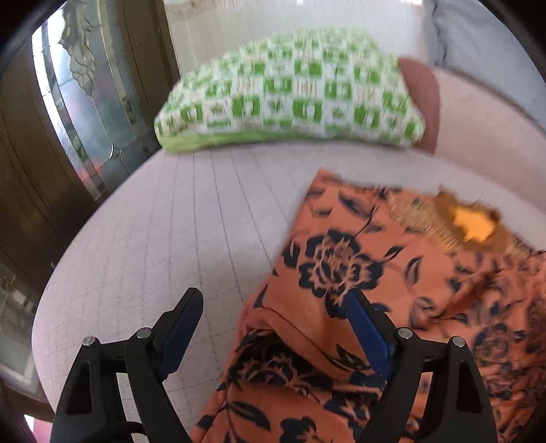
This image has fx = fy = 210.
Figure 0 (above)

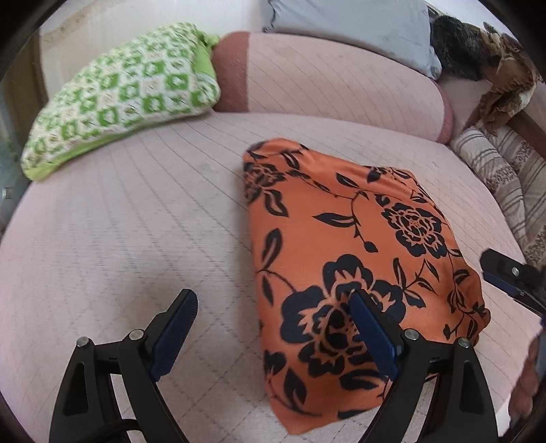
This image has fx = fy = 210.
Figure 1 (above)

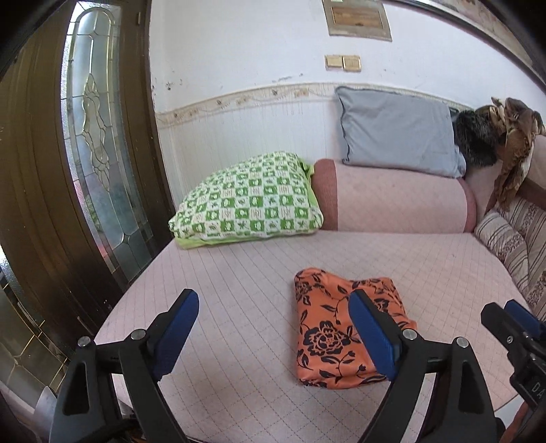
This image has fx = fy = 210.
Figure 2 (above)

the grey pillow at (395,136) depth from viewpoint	70.6 centimeters.
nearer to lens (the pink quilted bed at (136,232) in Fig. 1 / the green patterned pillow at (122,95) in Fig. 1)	The pink quilted bed.
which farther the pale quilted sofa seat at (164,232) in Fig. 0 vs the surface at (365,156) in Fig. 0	The surface at (365,156) in Fig. 0.
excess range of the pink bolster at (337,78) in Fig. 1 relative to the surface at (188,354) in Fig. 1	25.2 centimeters.
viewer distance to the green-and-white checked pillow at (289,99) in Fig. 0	27.3 centimeters.
